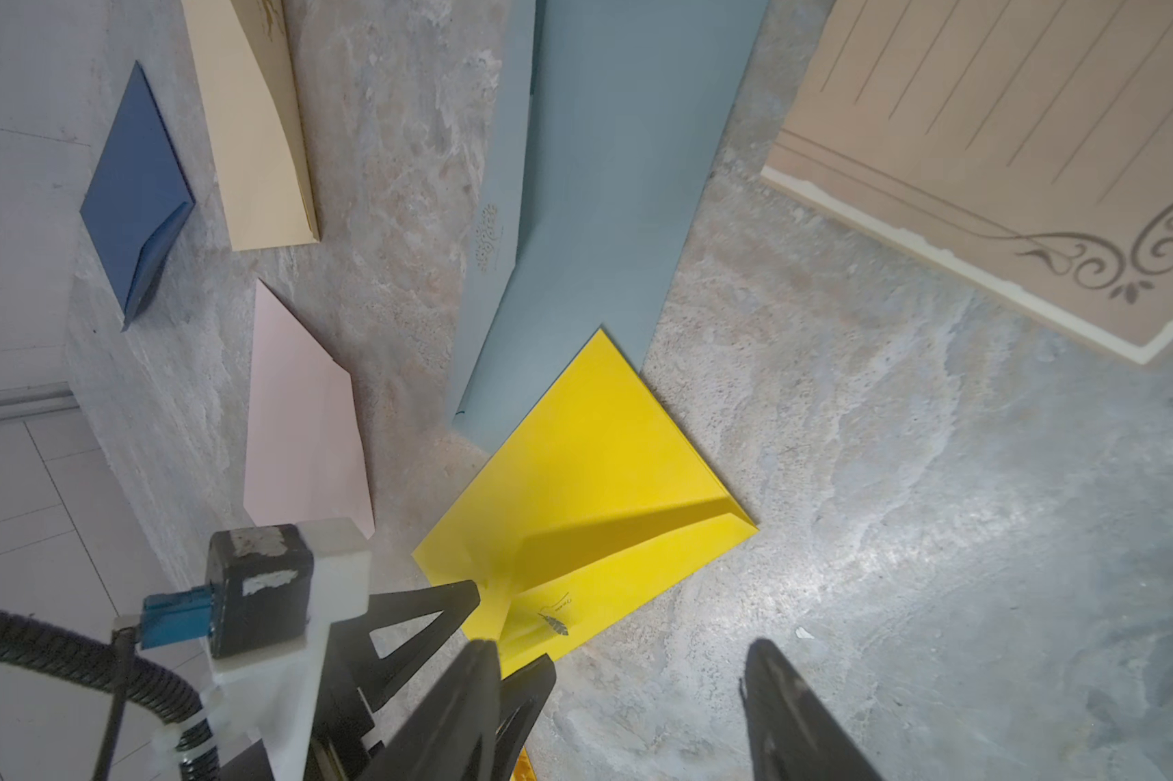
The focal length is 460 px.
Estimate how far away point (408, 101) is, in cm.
24.6
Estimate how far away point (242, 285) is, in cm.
36.3
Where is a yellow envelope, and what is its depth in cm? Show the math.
Position in the image: (593, 514)
Endpoints: (504, 443), (633, 609)
Apparent size = sqrt((633 - 504)^2 + (609 - 443)^2) = 210 px
Real size: about 11.0 cm
Depth = focal length * real size / apparent size = 460 * 11.0 / 210 = 24.1 cm
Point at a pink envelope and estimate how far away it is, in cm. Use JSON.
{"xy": [306, 475], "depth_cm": 37.4}
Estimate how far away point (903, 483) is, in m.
0.172
